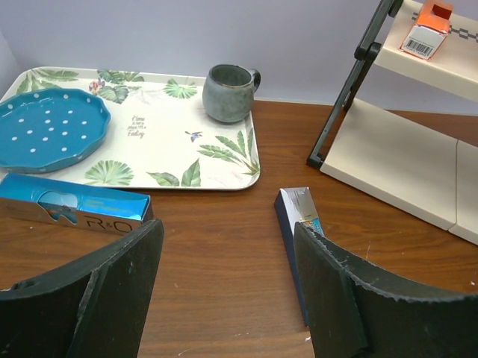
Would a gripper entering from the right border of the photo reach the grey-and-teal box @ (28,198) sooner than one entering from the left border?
no

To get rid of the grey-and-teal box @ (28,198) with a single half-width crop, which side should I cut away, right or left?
left

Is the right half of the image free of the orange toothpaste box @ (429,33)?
no

